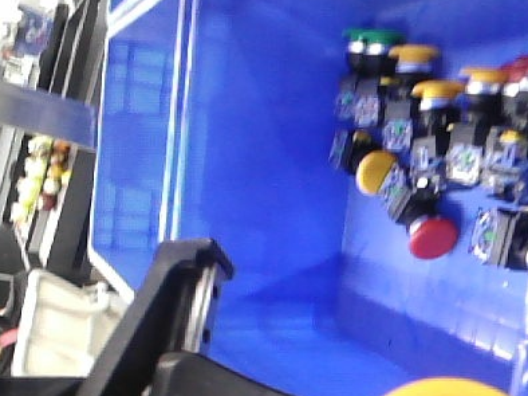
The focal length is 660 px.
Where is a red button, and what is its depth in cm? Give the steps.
Position in the image: (433, 240)
Opposite edges: (410, 238), (457, 238)
Span in the image = 457 - 410 = 47 px
Physical span ≈ 3.4 cm
Distance = focal length * physical span / span in the image = 660 * 3.4 / 47 = 47.7 cm
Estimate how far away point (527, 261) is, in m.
0.40
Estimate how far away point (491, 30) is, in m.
0.45
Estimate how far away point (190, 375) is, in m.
0.19
